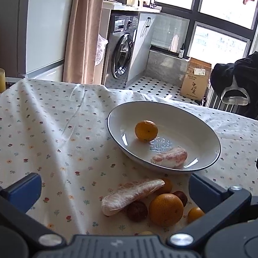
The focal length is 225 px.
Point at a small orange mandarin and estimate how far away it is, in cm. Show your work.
Position in the image: (146, 130)
Endpoints: (134, 131), (158, 131)
Size in pixels = 158 - 134 = 24 px
Actual size ~ 4.1 cm
Distance = focal length * actual size / size in pixels = 225 * 4.1 / 24 = 38.4 cm
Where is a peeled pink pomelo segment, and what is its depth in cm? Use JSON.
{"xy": [130, 196], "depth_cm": 26.1}
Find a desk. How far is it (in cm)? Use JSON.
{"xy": [46, 137], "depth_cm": 35.0}
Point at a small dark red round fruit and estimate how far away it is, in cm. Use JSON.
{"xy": [136, 211], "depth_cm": 25.7}
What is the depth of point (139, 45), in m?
2.397
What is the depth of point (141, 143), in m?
0.395
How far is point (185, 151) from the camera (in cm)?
36.0
